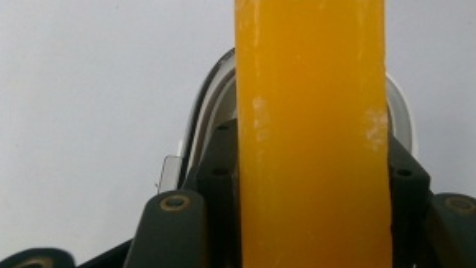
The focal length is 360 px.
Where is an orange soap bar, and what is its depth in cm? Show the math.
Pixel: (309, 30)
Endpoints: (240, 169), (386, 165)
Apparent span = √((386 - 240)² + (169 - 165)²) = 146 px
Actual span ≈ 3.2 cm
Depth = focal length · actual span / apparent span = 360 · 3.2 / 146 = 7.9 cm
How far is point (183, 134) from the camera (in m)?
0.193
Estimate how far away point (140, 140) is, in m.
0.194
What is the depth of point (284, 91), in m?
0.077
